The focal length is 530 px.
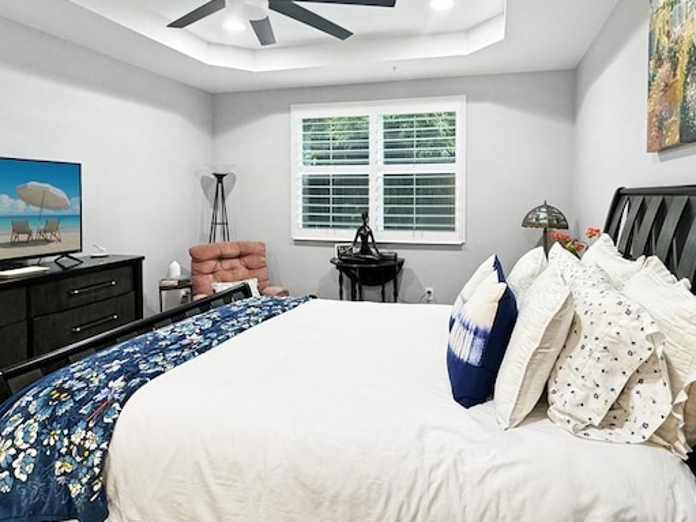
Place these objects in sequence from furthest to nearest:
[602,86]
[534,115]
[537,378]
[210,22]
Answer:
1. [534,115]
2. [210,22]
3. [602,86]
4. [537,378]

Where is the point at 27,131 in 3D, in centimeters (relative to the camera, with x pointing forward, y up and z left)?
(355, 87, 216)

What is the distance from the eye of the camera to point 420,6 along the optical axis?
12.5 feet

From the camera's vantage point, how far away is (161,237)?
16.4 feet

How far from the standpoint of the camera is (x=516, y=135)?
495 cm

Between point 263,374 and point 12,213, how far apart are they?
7.62 ft

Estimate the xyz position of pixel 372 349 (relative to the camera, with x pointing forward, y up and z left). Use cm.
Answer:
(216, -36, -10)

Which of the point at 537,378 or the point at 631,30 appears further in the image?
the point at 631,30

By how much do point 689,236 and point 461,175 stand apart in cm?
350

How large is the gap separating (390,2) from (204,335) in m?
1.92

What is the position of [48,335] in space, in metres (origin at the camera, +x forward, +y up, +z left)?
(3.15, -0.45, 1.80)

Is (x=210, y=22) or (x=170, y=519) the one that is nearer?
(x=170, y=519)

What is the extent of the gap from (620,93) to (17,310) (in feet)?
11.7

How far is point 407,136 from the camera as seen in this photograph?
5288mm

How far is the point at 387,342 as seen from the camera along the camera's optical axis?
226 cm

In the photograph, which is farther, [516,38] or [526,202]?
[526,202]

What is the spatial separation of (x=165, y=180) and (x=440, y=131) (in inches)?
105

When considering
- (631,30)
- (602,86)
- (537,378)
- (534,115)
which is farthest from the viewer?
(534,115)

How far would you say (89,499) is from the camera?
1470 millimetres

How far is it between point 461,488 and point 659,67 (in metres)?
1.89

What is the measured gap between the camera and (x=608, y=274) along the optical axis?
193 centimetres

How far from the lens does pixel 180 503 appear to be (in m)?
1.47

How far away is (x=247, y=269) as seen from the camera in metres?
5.23
